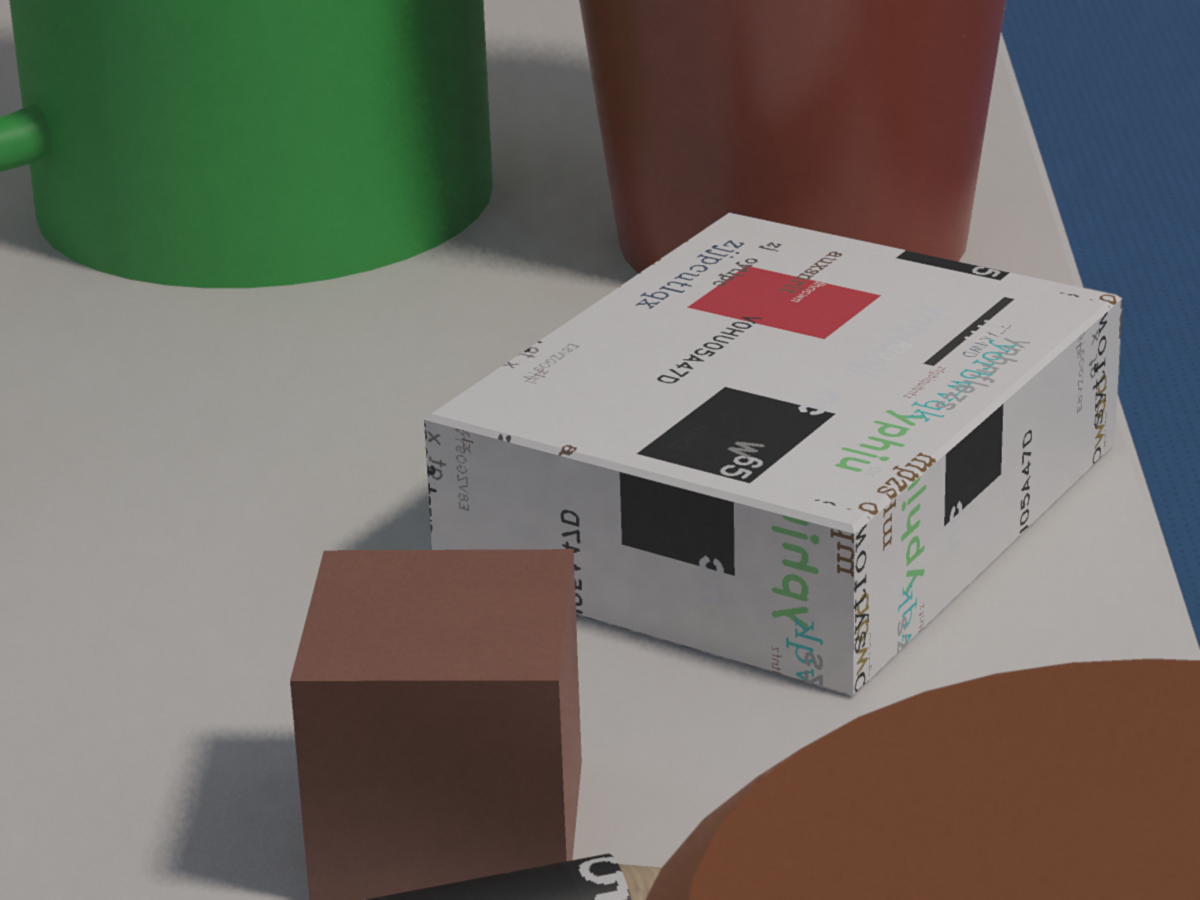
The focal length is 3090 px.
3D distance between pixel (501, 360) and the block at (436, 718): 161 millimetres
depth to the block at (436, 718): 374 millimetres
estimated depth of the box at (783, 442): 437 millimetres
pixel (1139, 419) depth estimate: 2379 millimetres
